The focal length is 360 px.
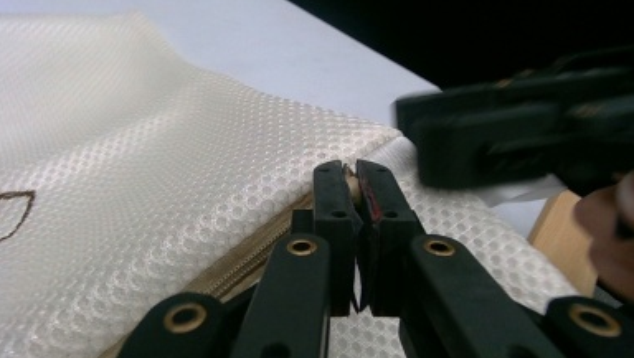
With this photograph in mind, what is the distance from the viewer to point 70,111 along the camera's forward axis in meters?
0.22

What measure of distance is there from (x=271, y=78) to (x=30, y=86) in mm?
167

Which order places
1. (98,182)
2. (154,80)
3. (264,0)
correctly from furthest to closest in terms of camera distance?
(264,0) > (154,80) > (98,182)

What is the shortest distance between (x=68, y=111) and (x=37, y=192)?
6.6 centimetres

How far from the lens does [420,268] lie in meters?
0.06

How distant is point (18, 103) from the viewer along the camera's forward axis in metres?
0.21

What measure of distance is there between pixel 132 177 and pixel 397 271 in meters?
0.15

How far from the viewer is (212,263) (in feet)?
0.34

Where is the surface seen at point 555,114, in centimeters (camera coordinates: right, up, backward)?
(7.8, 2.1, -11.7)

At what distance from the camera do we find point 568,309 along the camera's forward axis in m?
0.06

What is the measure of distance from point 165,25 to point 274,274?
0.33m

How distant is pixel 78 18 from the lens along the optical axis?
0.28 m

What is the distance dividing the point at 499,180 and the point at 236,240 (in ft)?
0.30

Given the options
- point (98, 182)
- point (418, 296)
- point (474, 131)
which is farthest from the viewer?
point (98, 182)

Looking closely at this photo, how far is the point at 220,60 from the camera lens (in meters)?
0.30

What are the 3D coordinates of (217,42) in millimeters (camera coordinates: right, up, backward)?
(-92, 126, -326)

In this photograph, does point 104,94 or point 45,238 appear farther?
point 104,94

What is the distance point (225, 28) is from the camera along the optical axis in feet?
1.15

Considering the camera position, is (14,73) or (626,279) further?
(14,73)

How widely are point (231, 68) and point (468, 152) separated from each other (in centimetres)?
23.2

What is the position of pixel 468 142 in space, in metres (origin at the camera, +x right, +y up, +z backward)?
(0.051, 0.012, -0.120)

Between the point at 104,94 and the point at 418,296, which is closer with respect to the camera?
the point at 418,296

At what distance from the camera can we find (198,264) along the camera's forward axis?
102 mm
